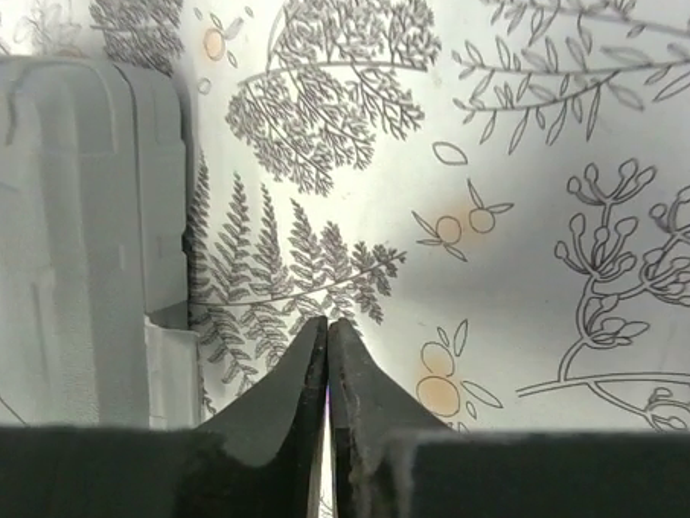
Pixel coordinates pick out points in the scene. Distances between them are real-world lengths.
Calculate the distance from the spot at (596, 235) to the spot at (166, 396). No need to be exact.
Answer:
14 centimeters
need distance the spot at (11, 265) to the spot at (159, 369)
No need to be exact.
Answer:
6 centimeters
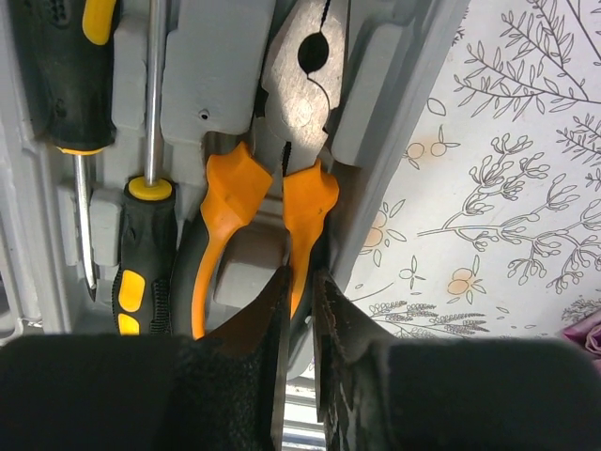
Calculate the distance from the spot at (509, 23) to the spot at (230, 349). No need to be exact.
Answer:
13 centimeters
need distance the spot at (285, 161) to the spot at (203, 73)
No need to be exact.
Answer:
4 centimeters
